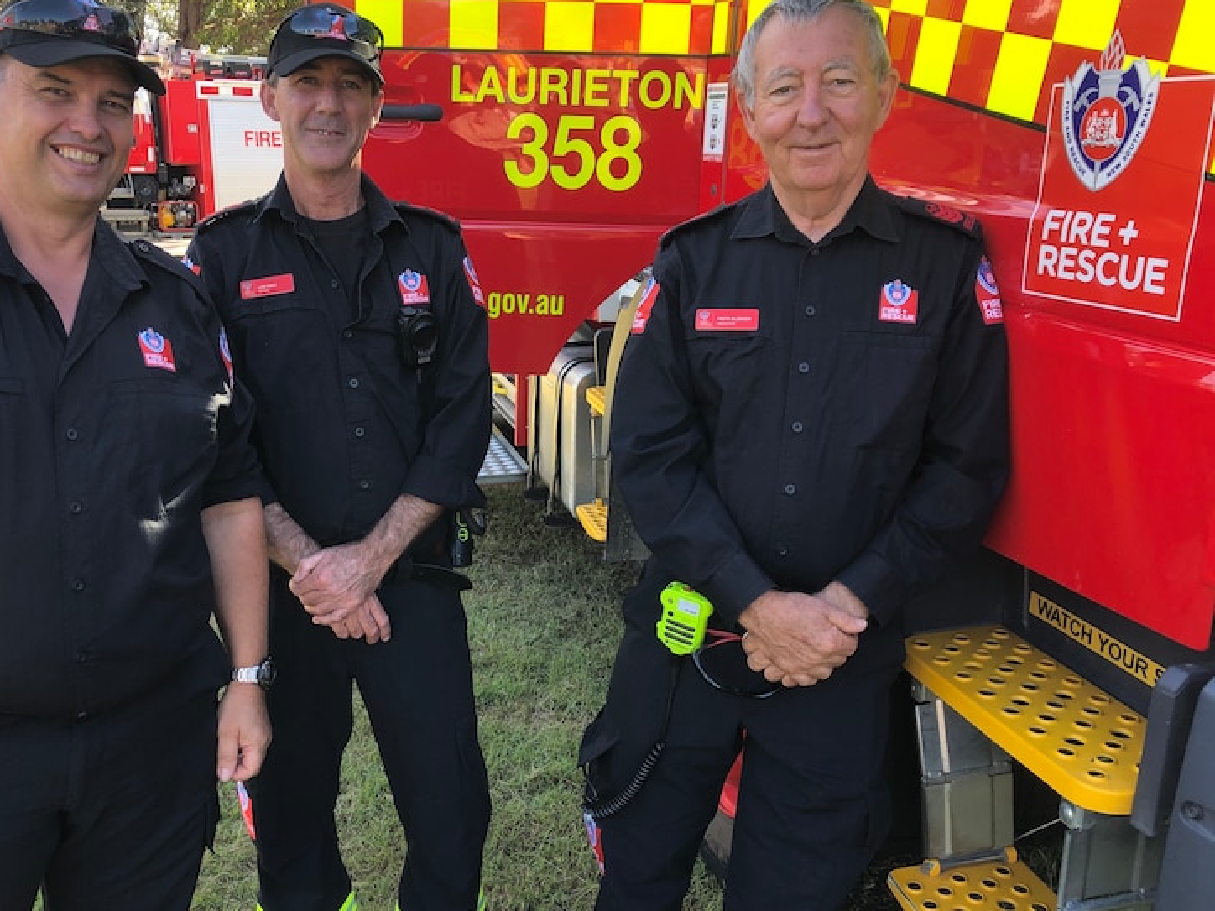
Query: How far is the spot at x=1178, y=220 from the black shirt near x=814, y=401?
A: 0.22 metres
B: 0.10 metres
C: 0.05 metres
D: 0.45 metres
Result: D
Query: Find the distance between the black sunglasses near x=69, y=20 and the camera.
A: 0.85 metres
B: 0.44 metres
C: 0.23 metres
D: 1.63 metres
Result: D
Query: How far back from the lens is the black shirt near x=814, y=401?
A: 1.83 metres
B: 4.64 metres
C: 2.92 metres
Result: A
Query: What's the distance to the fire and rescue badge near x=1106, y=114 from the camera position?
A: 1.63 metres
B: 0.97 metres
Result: A
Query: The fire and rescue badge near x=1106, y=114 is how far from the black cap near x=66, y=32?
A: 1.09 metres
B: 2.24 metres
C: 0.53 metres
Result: A
